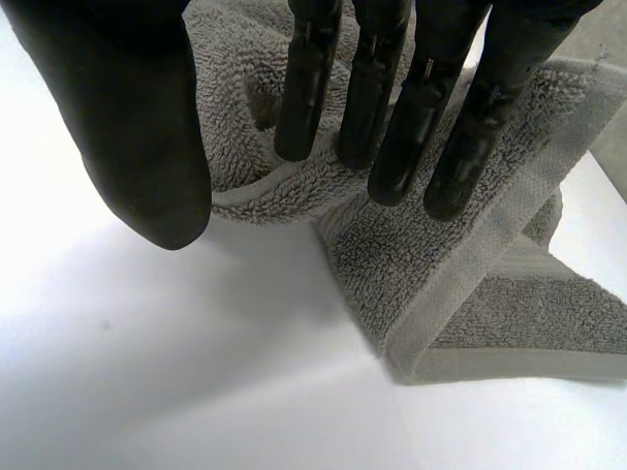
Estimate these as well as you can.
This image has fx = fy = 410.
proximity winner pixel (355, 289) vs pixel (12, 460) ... Pixel (12, 460).
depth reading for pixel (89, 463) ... 0.14 m.
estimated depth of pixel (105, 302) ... 0.16 m.
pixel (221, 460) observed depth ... 0.15 m.
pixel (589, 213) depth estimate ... 0.48 m.
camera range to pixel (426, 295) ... 0.20 m.
